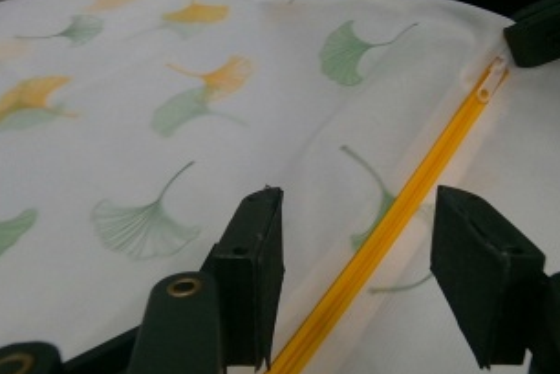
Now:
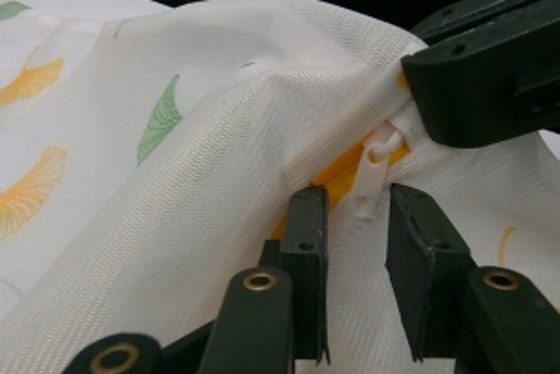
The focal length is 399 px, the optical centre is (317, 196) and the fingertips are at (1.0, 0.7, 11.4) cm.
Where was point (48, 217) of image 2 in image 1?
[250, 92]
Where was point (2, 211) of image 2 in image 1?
[212, 84]
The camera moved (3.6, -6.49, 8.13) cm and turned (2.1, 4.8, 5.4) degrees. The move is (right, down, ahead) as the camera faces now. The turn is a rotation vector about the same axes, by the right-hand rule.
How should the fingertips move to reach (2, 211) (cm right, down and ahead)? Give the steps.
In image 1: (212, 84)
Lens distortion: small
With the camera's turn undone = (212, 84) rotated by (-2.1, -4.8, -5.4) degrees = (167, 109)
Parallax in x = 167 - 2 = 165 px
Pixels from centre = 167 - 317 = -150 px
Depth = (focal length × move right - pixels from centre × move ahead) / parallax = (399 × 3.6 - (-150) × 8.13) / 165 = (1436.4 - (-1219.5)) / 165 = 2655.9 / 165 = 16.1 cm
Right of the camera ≈ -12.9 cm
Down from the camera ≈ 0.6 cm
Offset = (right, down, depth) - fingertips = (-12.9, 0.6, 16.1) - (1.0, 0.7, 11.4) = (-13.9, -0.1, 4.7) cm
Between the fingers? no
